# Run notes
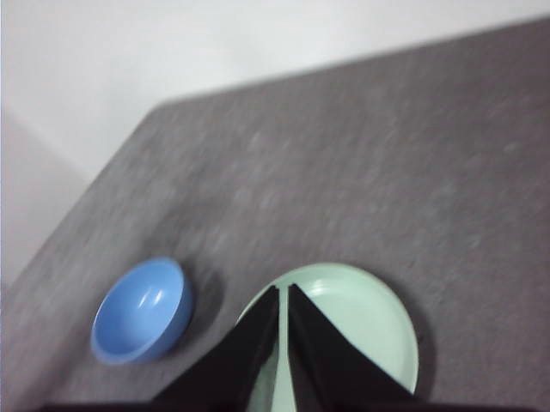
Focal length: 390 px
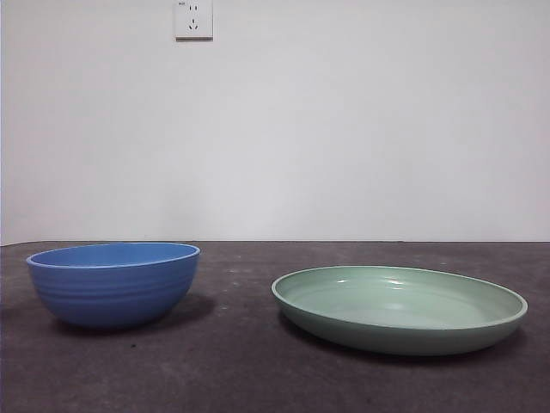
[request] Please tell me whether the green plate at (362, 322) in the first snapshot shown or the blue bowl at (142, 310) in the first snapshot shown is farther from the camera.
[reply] the blue bowl
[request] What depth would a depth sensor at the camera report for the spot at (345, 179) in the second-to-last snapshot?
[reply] around 54.0 centimetres
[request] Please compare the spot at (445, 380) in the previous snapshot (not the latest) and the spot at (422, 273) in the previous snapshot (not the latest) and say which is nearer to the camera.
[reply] the spot at (445, 380) in the previous snapshot (not the latest)
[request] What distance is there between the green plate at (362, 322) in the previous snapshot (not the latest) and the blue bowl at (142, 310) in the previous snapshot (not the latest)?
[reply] around 30.1 centimetres
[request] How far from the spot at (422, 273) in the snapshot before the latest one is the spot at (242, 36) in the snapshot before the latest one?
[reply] around 60.2 centimetres
